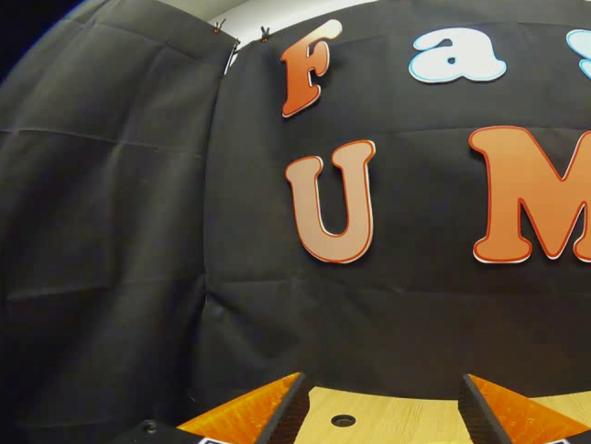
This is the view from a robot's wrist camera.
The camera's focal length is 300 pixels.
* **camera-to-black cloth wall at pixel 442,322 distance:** 51.8 cm
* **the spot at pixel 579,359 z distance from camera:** 34.1 cm
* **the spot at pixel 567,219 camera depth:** 37.7 cm
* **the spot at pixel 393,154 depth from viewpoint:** 60.2 cm
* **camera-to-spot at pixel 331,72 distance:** 77.8 cm
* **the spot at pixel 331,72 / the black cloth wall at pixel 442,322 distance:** 82.3 cm
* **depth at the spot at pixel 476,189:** 49.4 cm
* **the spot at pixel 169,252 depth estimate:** 73.0 cm
